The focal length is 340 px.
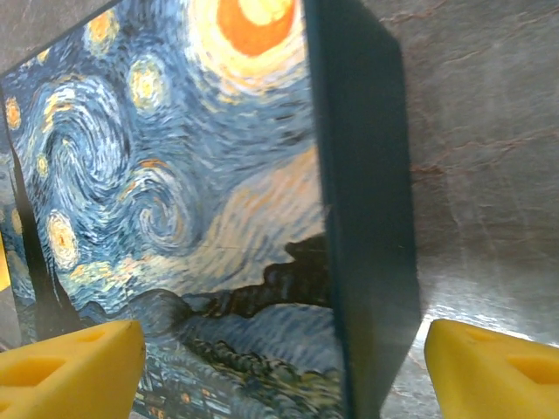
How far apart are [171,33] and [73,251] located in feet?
0.288

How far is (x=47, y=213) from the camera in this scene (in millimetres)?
131

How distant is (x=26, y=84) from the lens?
124 millimetres

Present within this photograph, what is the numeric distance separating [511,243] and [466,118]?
1.75 inches

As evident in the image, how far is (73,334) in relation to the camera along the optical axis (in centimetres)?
8.1

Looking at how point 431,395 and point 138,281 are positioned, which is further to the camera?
point 431,395

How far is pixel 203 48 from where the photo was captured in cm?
7.9

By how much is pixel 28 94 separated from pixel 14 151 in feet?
0.092

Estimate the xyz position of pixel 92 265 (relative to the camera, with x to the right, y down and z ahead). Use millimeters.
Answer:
(-67, 21, 119)

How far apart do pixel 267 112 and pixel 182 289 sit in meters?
0.055

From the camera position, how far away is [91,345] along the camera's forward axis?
7.6 centimetres

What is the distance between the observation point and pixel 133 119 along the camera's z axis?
96 mm

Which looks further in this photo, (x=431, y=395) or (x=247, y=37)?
(x=431, y=395)

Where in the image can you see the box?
[357,175]

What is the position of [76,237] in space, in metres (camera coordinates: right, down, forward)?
(-0.075, 0.011, 0.122)

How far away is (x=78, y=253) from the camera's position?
0.123 meters

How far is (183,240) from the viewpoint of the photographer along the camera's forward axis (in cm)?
9.2

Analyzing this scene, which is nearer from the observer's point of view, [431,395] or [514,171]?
[514,171]
